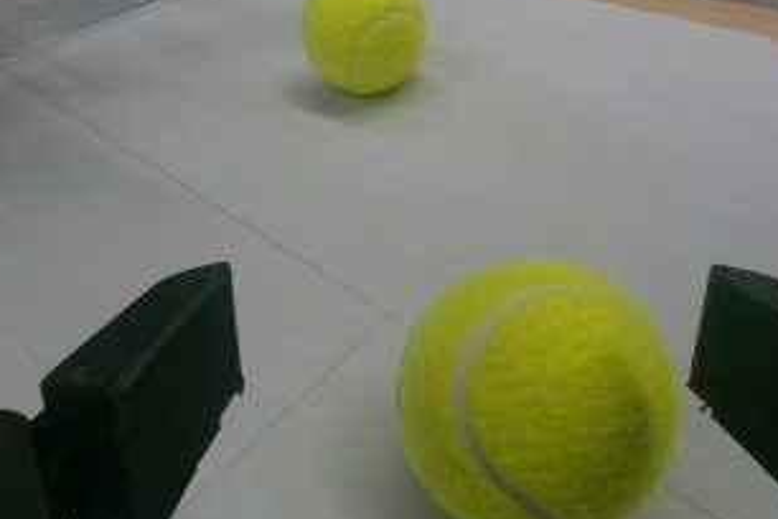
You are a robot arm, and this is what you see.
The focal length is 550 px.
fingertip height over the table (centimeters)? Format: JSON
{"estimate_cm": 7.0}
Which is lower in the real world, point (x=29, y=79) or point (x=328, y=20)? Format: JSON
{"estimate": "point (x=29, y=79)"}
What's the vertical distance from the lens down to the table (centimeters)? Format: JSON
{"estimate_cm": 15.6}
